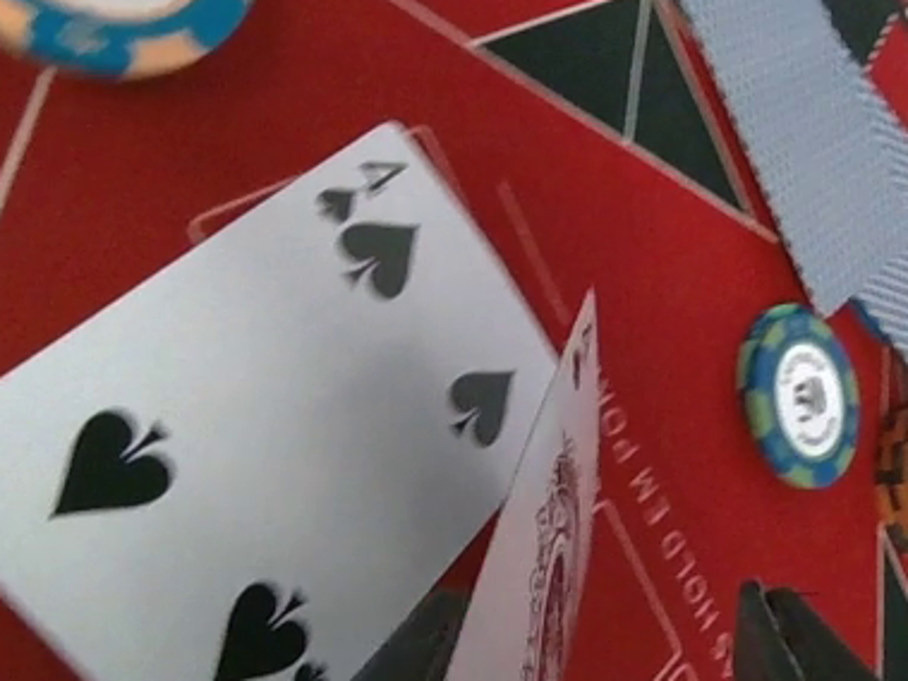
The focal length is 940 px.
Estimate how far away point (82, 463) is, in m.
0.11
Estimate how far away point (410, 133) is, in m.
0.16
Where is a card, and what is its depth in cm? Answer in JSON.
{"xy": [221, 485], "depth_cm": 12.4}
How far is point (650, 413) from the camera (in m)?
0.18
